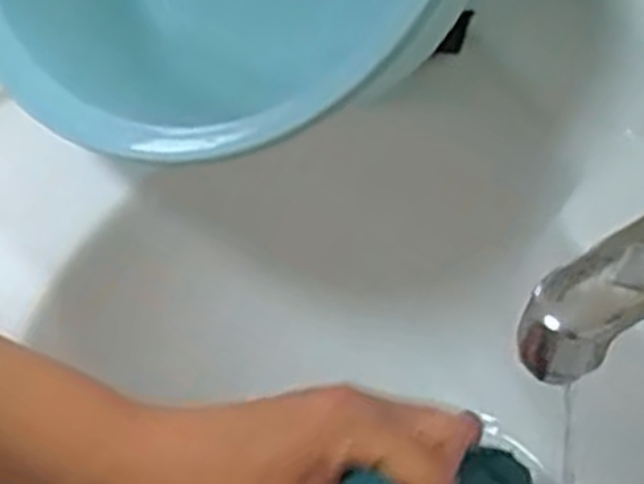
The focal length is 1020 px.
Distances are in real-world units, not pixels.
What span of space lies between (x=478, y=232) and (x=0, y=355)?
243 millimetres

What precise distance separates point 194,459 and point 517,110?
0.895 feet

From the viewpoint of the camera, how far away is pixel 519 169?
1.653 feet

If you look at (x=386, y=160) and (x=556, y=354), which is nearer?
(x=556, y=354)

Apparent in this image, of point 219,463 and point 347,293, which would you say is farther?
point 347,293

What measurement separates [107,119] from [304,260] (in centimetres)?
12.7

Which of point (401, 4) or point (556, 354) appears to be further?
point (401, 4)

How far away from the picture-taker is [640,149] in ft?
1.58

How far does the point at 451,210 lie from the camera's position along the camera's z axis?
50.7 centimetres

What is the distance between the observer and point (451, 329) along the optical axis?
0.52 m

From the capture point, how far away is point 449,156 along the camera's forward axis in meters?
0.51

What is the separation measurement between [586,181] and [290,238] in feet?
0.52

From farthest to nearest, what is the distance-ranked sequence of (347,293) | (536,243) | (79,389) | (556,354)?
(347,293), (536,243), (79,389), (556,354)

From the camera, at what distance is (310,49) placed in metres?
0.55

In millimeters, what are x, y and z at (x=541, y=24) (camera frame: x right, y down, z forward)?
(115, -114, 532)

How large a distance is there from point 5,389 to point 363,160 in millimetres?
234

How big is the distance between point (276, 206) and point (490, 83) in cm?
12.9

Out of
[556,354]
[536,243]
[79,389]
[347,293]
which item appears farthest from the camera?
[347,293]

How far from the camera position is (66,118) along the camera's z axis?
48.0 centimetres

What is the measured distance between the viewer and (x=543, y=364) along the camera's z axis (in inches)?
12.41

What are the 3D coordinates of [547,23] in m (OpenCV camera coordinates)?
(0.118, -0.114, 0.531)

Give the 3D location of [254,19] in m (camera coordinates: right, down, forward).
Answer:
(-0.034, -0.118, 0.564)

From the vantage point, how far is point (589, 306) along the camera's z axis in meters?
0.30
